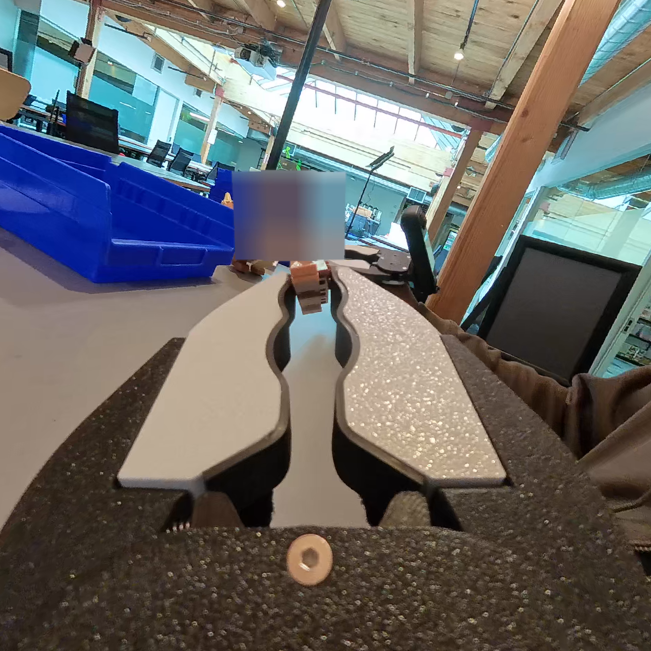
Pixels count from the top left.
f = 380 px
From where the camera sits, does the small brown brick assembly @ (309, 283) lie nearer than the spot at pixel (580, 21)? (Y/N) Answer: Y
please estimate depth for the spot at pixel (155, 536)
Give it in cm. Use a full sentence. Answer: The z-distance from the camera to the spot at pixel (155, 536) is 5.7 cm.
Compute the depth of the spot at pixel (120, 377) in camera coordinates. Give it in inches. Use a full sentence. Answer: The spot at pixel (120, 377) has a depth from the camera of 10.1 in.
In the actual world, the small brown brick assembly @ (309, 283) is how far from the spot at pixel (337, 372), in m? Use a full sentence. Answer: The vector from the small brown brick assembly @ (309, 283) to the spot at pixel (337, 372) has a length of 0.287 m.
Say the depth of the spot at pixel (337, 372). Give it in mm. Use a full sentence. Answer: The spot at pixel (337, 372) appears at a camera distance of 402 mm.
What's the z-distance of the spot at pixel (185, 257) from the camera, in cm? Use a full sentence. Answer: Along the camera's viewing axis, the spot at pixel (185, 257) is 45.0 cm out.
